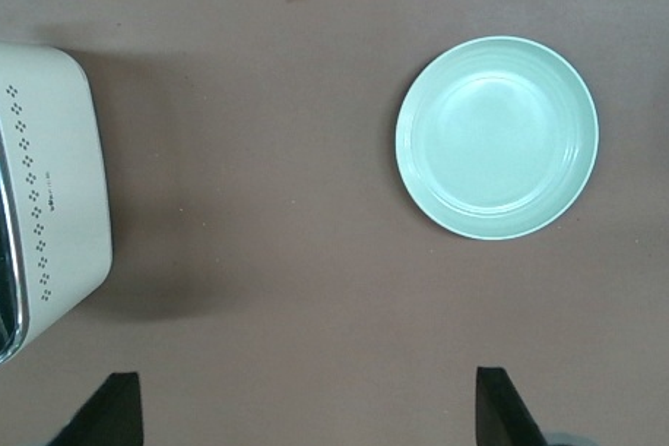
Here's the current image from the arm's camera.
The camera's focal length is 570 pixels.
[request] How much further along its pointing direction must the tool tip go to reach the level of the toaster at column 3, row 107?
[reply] Around 25.0 centimeters forward.
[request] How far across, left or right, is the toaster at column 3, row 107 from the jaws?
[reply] Estimate: 23.9 centimeters left.
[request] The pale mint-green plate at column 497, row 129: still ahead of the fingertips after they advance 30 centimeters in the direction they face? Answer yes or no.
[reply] yes
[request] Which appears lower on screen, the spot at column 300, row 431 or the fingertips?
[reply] In the photo, the spot at column 300, row 431 appears lower than the fingertips.
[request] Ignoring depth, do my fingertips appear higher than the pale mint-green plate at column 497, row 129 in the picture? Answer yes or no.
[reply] No.
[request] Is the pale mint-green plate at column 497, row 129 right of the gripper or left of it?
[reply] Right, I think.
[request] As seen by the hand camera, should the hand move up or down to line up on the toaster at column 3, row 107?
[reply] Nudge it up.
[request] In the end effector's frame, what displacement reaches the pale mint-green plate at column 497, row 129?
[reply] Go 16.0 centimeters right, 6.5 centimeters up and 41.5 centimeters forward.
